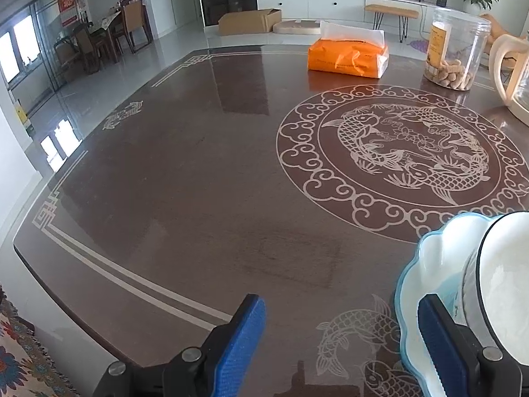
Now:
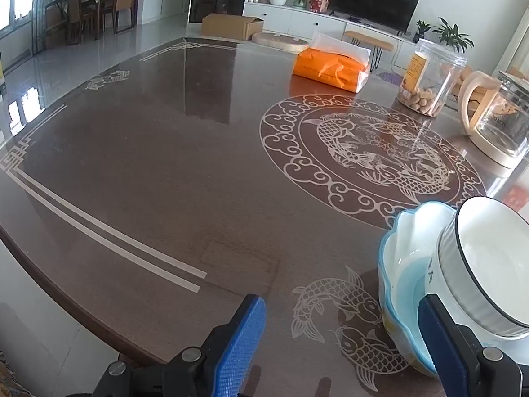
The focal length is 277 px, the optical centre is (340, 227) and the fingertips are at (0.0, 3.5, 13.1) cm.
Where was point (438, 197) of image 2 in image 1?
[475, 194]
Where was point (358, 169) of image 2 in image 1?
[385, 174]
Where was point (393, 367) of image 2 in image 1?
out of view
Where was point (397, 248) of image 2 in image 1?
[423, 276]
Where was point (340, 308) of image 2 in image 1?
[365, 341]
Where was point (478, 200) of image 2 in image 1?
[512, 216]
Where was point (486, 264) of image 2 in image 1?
[523, 286]
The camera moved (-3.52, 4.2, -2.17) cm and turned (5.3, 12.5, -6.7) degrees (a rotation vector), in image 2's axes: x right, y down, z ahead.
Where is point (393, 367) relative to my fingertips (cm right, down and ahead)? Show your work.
Same point in image 1: out of view, so can't triangulate
Estimated depth ≈ 19.2 cm
Right of the camera ≈ 4.1 cm
Down from the camera ≈ 10.8 cm
From the fingertips = (right, down, depth) - fingertips = (4.1, 10.8, 19.2) - (0.0, 3.5, 13.1) = (4.1, 7.3, 6.1) cm
Between the fingers? no
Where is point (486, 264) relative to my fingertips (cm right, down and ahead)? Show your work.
Same point in image 1: (523, 286)
Lens distortion: too large to triangulate
Estimated depth ≈ 20.0 cm
Right of the camera ≈ 11.7 cm
Down from the camera ≈ 3.0 cm
From the fingertips = (right, down, depth) - fingertips = (11.7, 3.0, 20.0) - (0.0, 3.5, 13.1) = (11.7, -0.5, 6.9) cm
Between the fingers? no
